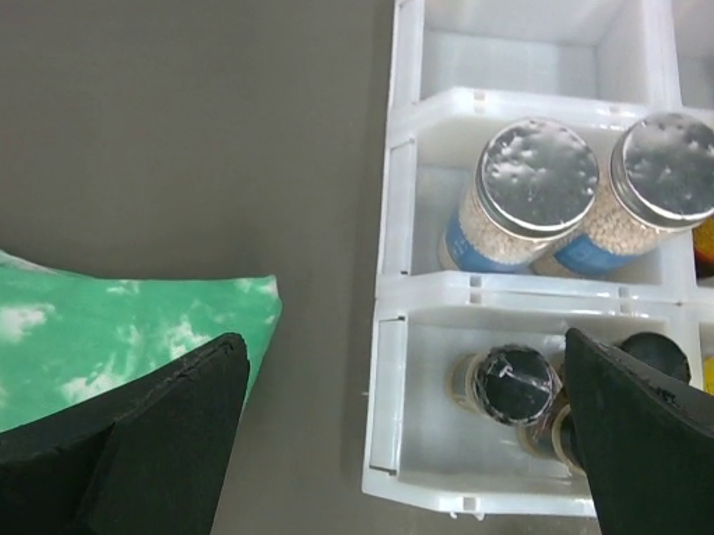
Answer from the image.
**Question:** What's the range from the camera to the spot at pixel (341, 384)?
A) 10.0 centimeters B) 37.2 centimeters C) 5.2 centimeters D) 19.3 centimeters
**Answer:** B) 37.2 centimeters

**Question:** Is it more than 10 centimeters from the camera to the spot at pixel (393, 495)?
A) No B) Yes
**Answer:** B) Yes

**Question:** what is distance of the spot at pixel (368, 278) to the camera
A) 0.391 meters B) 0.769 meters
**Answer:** A) 0.391 meters

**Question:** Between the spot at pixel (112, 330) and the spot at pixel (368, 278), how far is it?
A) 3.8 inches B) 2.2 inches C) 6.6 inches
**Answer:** C) 6.6 inches

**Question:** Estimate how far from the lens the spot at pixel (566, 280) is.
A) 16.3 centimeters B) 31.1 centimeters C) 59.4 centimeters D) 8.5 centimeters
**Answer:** B) 31.1 centimeters

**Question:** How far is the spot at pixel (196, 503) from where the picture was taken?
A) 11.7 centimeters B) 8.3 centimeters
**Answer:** A) 11.7 centimeters

